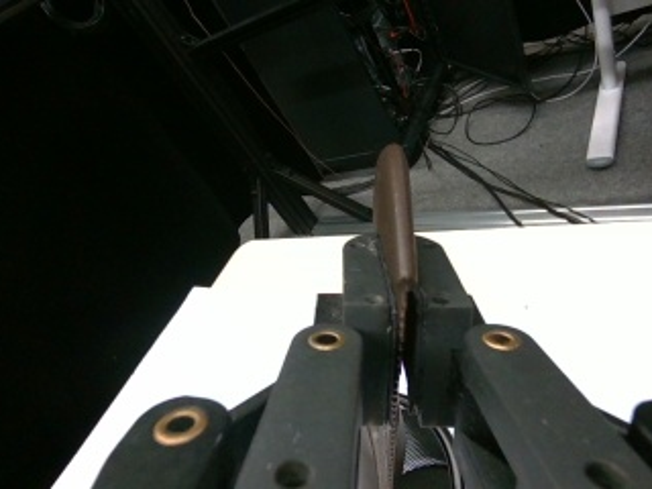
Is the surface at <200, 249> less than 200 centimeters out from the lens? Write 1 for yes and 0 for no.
1
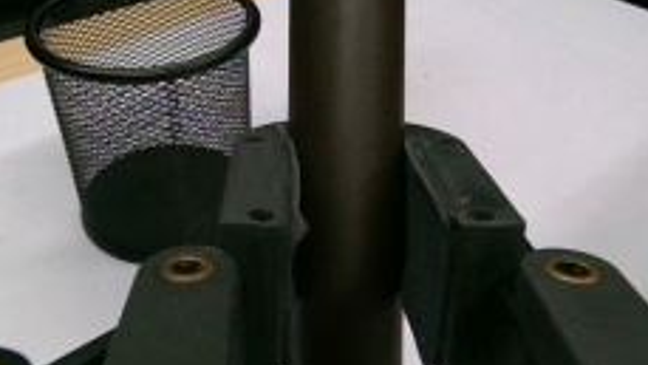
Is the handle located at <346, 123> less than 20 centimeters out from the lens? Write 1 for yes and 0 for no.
1
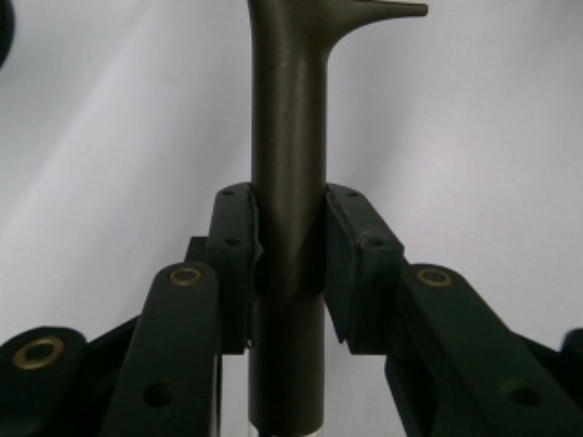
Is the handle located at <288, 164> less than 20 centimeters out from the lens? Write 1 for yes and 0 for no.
1
